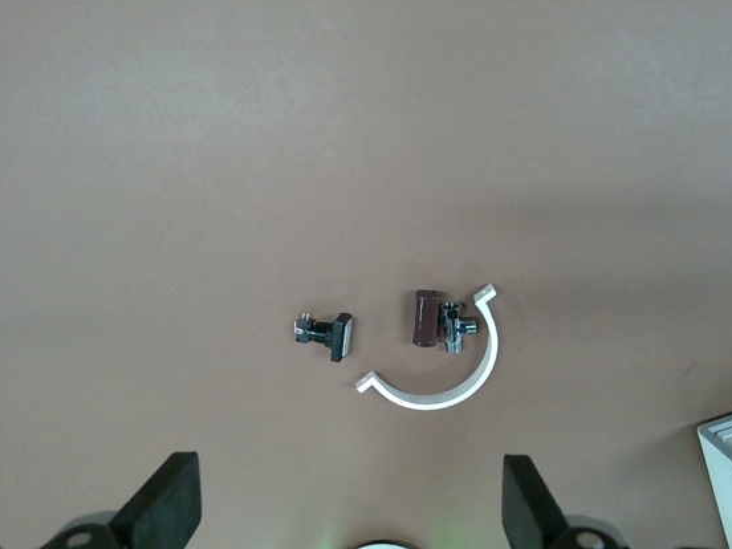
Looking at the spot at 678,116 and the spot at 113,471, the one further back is the spot at 113,471.
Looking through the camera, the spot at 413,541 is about 68 cm away.
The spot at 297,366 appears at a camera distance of 62 cm.
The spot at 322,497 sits 67 cm from the camera.
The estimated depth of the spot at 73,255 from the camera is 60 cm.
